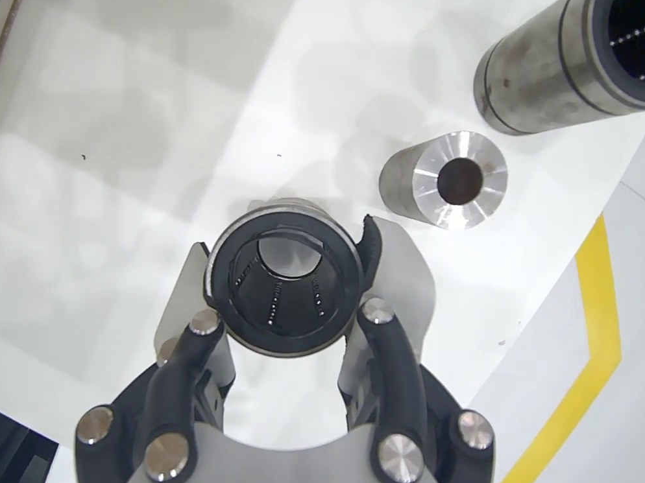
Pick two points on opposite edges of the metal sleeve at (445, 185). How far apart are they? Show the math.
Physical size ≈ 3.6 cm
Edge pixels: (429, 140), (461, 230)
Apparent size = sqrt((461 - 429)^2 + (230 - 140)^2) = 96 px
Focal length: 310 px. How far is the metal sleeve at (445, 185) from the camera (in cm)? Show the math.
Depth = focal length * physical size / apparent size = 310 * 3.6 / 96 = 11.6 cm
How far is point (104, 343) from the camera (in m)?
0.18
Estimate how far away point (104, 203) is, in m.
0.17
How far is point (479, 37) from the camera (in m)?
0.15
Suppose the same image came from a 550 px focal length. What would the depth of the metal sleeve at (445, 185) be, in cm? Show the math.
Depth = focal length * physical size / apparent size = 550 * 3.6 / 96 = 20.6 cm
